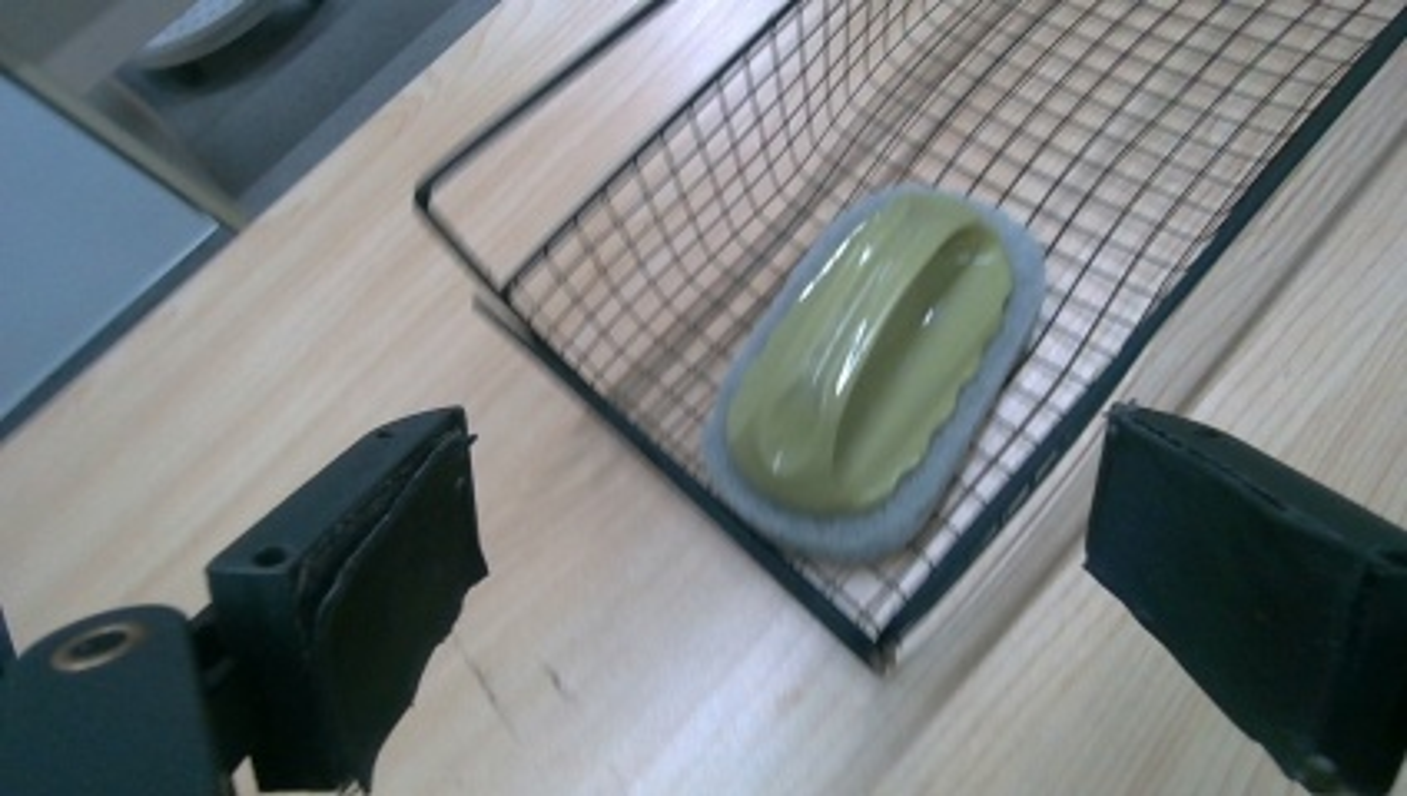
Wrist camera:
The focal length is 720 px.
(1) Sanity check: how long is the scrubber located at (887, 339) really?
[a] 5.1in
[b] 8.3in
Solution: [a]
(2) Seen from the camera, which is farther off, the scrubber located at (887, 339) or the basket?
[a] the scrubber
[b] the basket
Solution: [b]
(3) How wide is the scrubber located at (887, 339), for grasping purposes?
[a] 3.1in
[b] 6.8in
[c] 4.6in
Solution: [a]
